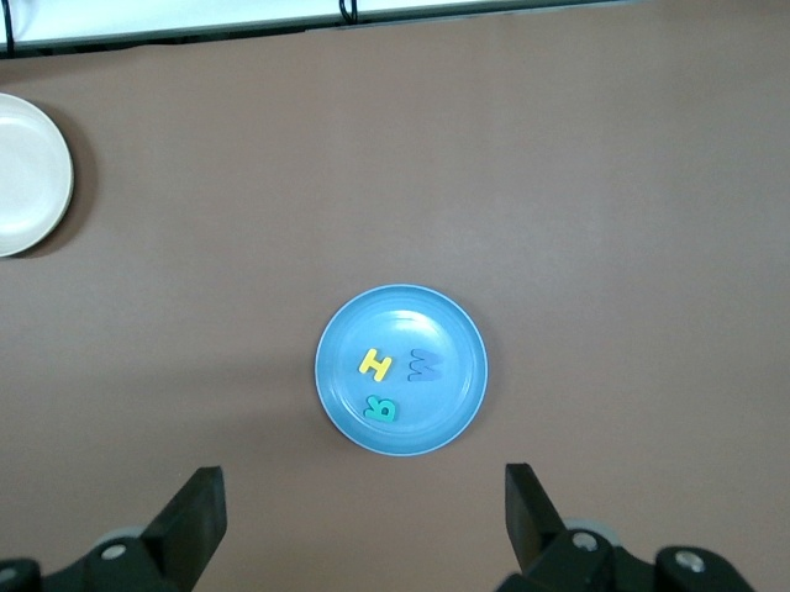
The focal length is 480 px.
Query: is the blue plate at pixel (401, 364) more right than the gripper fingers
True or false?
Result: True
Query: how far forward must the claw go to be level with the blue plate
Answer in a sentence.
Result: The forward distance from the fingertips along the approach axis to the blue plate is 39.5 centimetres.
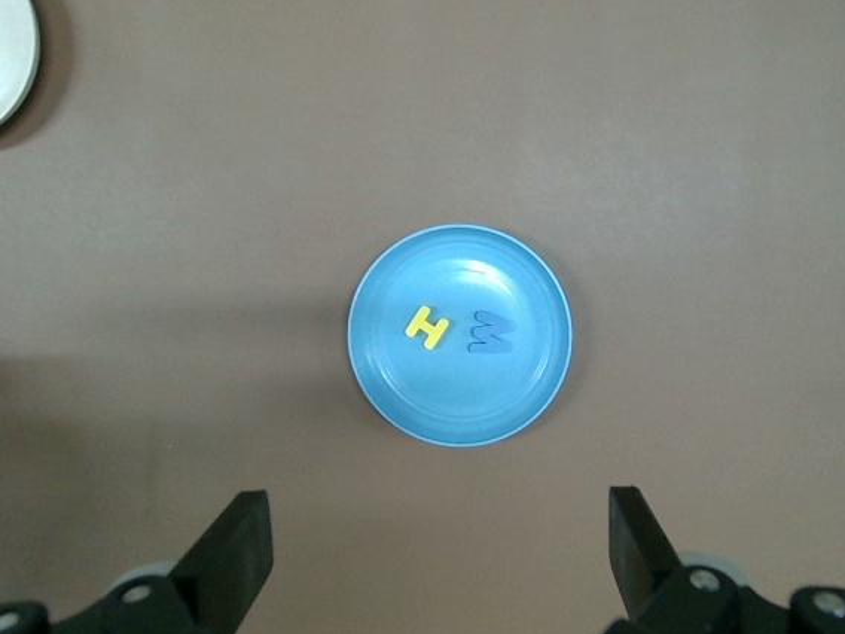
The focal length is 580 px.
Query: how far forward must the claw go to be level with the blue plate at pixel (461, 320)
Answer in a sentence.
Result: The forward distance from the fingertips along the approach axis to the blue plate is 35.9 centimetres.
